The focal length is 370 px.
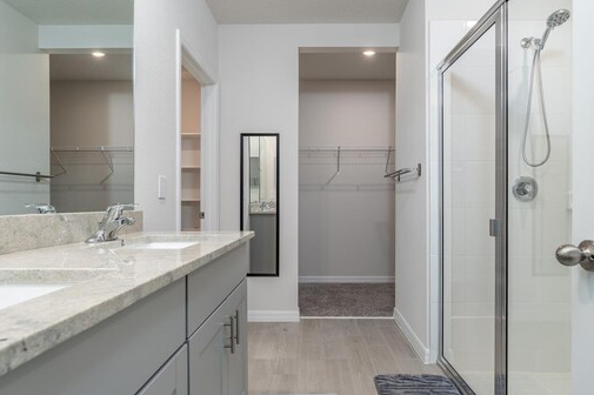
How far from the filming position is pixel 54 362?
47 centimetres

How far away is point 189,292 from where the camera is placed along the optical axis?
954mm

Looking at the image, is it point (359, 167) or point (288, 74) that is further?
point (359, 167)

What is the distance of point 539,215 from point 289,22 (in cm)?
254

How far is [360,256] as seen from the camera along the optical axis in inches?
185

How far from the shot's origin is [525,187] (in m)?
1.52

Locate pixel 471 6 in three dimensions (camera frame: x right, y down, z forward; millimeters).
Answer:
(1110, -1214, 2357)

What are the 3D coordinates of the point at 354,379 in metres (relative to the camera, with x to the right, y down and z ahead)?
(0.33, 1.03, 2.08)

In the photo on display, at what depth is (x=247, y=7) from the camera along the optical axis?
2.98 metres

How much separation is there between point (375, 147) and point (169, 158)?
2999 mm

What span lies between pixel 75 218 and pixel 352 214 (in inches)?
144

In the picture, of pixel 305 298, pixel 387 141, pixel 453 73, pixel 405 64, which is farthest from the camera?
pixel 387 141

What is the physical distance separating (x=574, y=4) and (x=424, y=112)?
1.58 metres

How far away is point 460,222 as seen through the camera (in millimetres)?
2052

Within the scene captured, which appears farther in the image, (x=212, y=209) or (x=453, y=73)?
(x=212, y=209)

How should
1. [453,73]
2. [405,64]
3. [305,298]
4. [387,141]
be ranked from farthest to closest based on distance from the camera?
[387,141] > [305,298] > [405,64] > [453,73]

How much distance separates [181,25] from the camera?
2426 millimetres

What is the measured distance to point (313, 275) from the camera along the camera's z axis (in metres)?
4.73

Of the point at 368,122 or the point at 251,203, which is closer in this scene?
the point at 251,203

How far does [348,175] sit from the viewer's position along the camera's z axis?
472 cm

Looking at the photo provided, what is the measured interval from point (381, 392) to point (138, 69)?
2.02 metres

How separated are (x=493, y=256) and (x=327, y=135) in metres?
3.27

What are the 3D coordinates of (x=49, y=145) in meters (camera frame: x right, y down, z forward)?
(-0.82, -0.17, 1.30)
